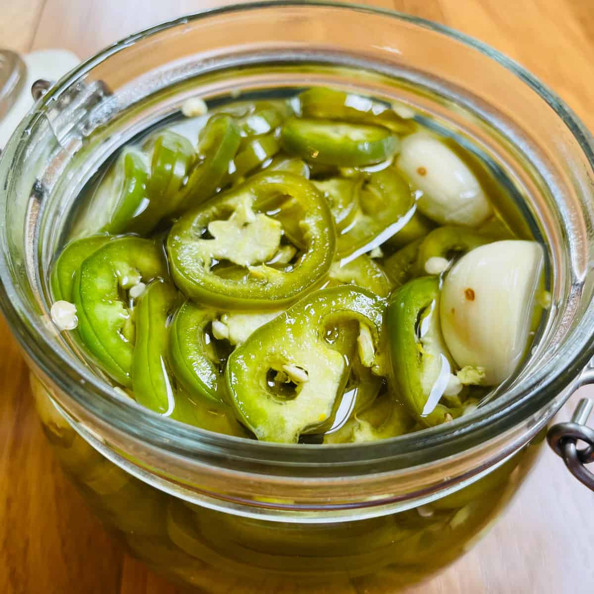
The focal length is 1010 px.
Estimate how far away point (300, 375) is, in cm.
15.4
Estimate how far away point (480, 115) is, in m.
0.20
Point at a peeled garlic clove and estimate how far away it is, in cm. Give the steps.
Location: (491, 306)
Endpoints: (483, 382), (509, 240)
Apparent size = √((509 - 483)² + (382 - 240)²) = 144 px
True size ≈ 2.4 cm
Distance = focal length × true size / apparent size = 1010 × 2.4 / 144 = 16.8 cm
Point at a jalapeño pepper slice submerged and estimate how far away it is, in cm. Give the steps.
Location: (251, 244)
Endpoints: (172, 270), (330, 219)
Apparent size = √((330 - 172)² + (270 - 219)²) = 166 px
True size ≈ 2.8 cm
Distance = focal length × true size / apparent size = 1010 × 2.8 / 166 = 17.0 cm
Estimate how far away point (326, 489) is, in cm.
13.8
